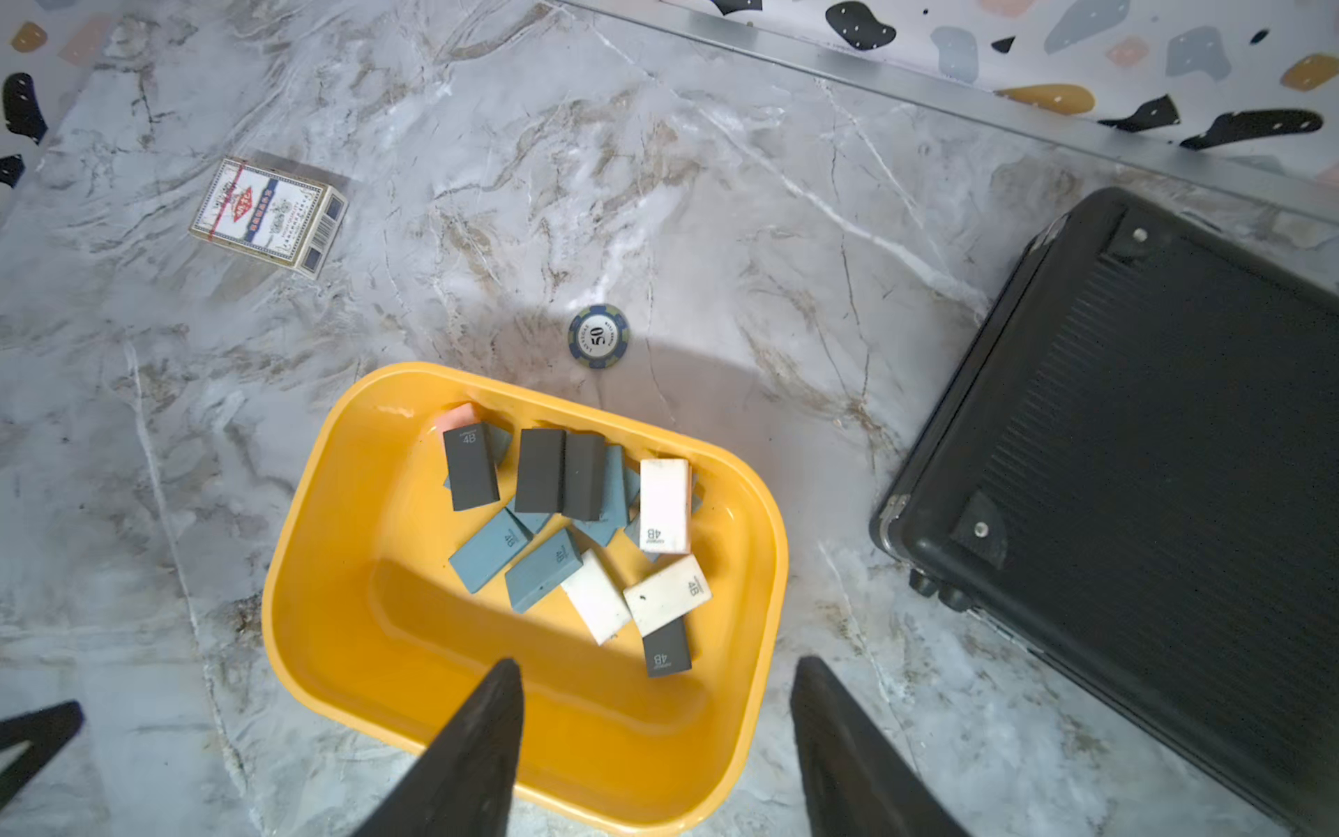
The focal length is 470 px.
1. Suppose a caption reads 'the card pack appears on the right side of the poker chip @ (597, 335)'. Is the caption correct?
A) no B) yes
A) no
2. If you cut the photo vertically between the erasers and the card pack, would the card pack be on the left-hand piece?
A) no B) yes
B) yes
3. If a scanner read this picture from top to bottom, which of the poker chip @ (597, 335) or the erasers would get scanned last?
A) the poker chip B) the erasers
B) the erasers
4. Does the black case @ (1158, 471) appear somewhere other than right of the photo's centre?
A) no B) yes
A) no
